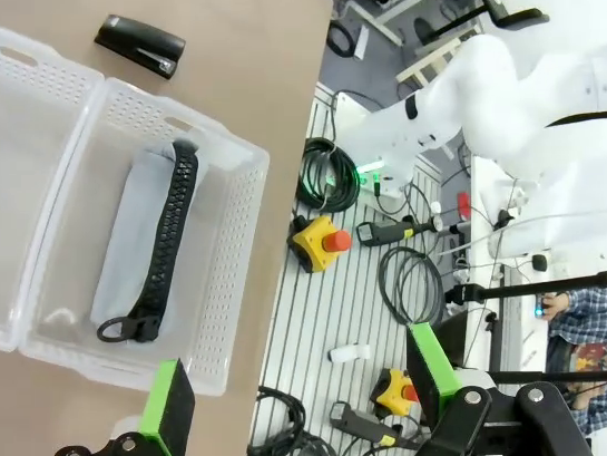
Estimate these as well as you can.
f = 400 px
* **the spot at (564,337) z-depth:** 1391 mm
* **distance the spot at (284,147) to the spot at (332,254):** 207 mm
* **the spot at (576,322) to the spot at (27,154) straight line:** 1824 mm
